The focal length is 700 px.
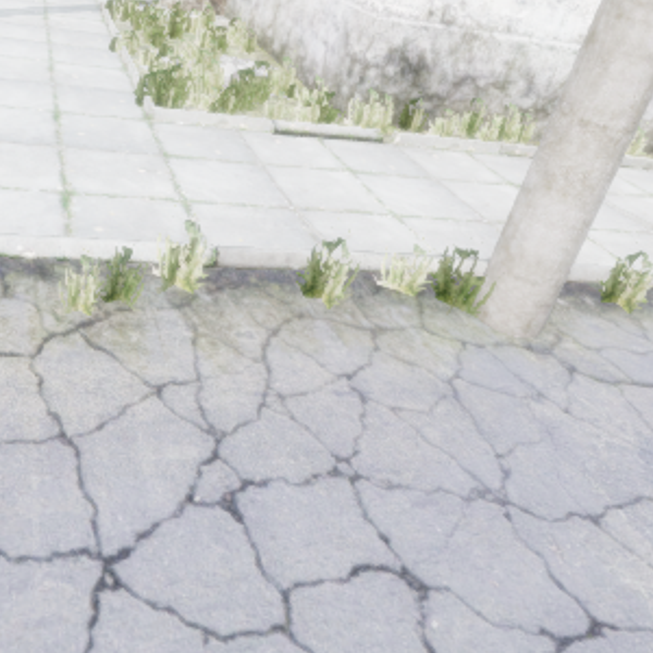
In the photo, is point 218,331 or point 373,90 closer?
point 218,331

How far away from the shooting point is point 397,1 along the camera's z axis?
26.7 feet

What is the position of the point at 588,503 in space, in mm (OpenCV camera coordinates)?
(1246, 837, 4007)

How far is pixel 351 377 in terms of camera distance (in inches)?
169

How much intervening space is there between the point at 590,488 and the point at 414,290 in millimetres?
1781

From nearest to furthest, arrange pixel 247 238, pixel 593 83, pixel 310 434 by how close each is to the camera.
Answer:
pixel 310 434 → pixel 593 83 → pixel 247 238

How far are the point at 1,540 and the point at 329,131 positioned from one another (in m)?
6.31

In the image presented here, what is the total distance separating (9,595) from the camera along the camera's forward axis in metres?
2.55

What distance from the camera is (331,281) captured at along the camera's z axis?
4844 millimetres

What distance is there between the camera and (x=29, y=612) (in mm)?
2529

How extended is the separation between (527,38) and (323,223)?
4936 millimetres

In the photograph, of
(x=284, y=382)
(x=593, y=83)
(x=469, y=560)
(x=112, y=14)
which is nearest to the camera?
(x=469, y=560)

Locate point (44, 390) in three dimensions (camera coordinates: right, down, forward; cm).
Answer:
(-144, 32, 343)

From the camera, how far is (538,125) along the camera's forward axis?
1001 cm

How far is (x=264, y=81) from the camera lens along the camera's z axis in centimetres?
853

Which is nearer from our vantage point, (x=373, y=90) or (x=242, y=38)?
(x=373, y=90)

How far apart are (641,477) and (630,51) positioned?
2.37 metres

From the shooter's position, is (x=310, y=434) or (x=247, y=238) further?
(x=247, y=238)

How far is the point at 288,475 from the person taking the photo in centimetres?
350

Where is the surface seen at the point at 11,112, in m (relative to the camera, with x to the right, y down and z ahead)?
(-3.19, -2.17, 6.39)

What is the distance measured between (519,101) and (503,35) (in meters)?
0.99

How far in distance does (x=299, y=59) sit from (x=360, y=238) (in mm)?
5491

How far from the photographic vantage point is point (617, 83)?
4335 millimetres
